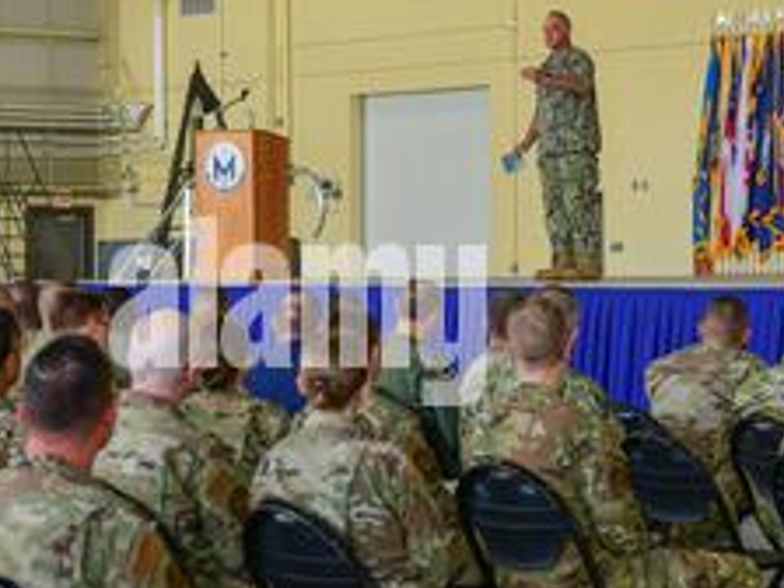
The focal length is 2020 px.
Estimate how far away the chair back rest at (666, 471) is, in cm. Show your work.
Endpoints: (662, 430), (662, 524)
Actual span ≈ 29.3 cm
Apparent span = 524 − 430 = 94 px
Depth = focal length × actual span / apparent span = 2020 × 29.3 / 94 = 629.6 cm
